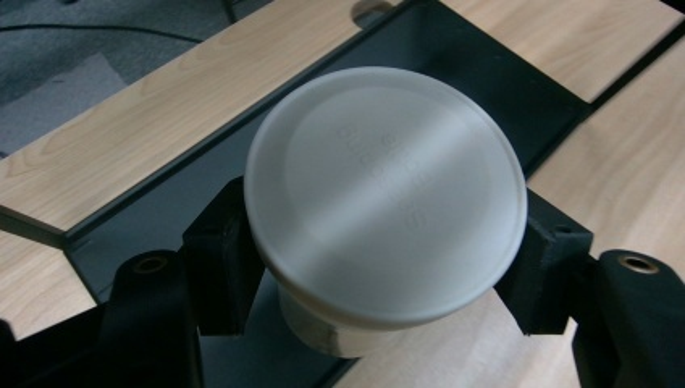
Estimate how far the pale round lid at (385, 194) lies from the spot at pixel (503, 309) in the physical scene. -> The straight-line distance between the spot at pixel (503, 309) and the pale round lid at (385, 194) is 9 inches.
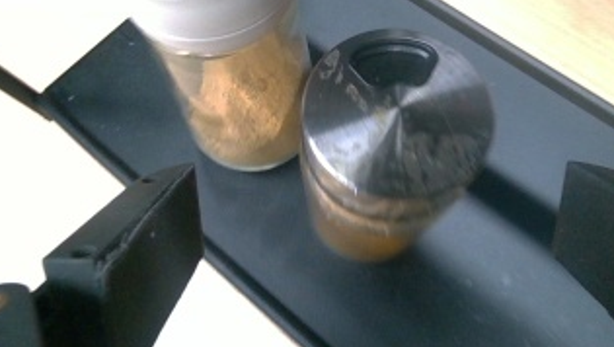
Estimate how far the spot at pixel (230, 275) lies from the white lid at (227, 45) in the physical scene. -> The straight-line distance between the white lid at (227, 45) and the spot at pixel (230, 275) is 5 inches.
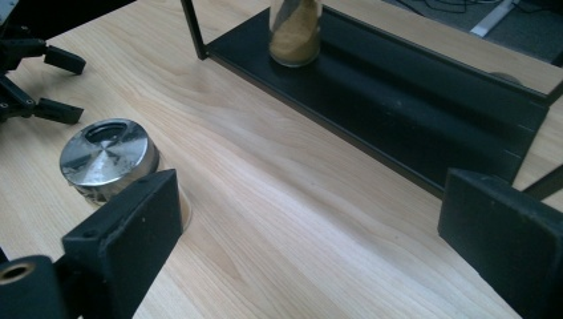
Estimate how far the shiny metal lid at (106, 158) lies from the spot at pixel (280, 290) in the physical scene. -> The straight-line distance between the spot at pixel (280, 290) and the shiny metal lid at (106, 158) is 6 inches.
